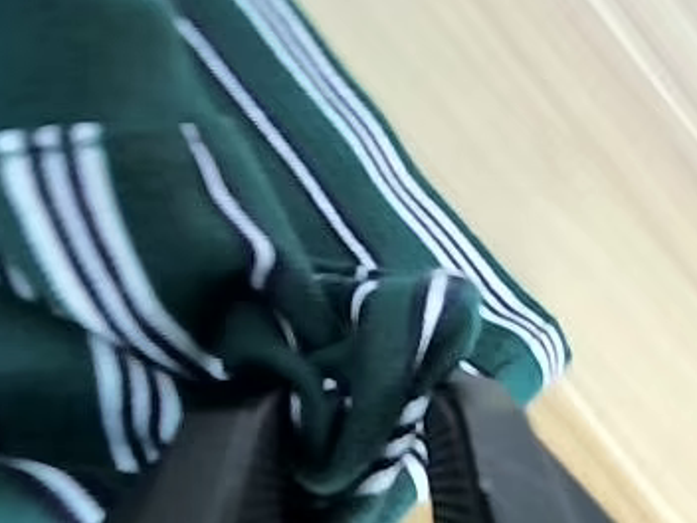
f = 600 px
The surface at (x=252, y=424) appears at a camera distance of 7.1 centimetres.
Ranking the surface at (x=248, y=10) and the surface at (x=307, y=387) by depth, the farther comes out as the surface at (x=248, y=10).
The photo places the surface at (x=393, y=177) at a depth of 15.1 centimetres.
From the surface at (x=252, y=424) to the surface at (x=434, y=216) it is 9.3 centimetres.
The depth at the surface at (x=197, y=48) is 14.0 centimetres.
The surface at (x=434, y=216) sits 15.2 centimetres from the camera.
By my estimate, the surface at (x=254, y=448) is 6.9 centimetres from the camera.
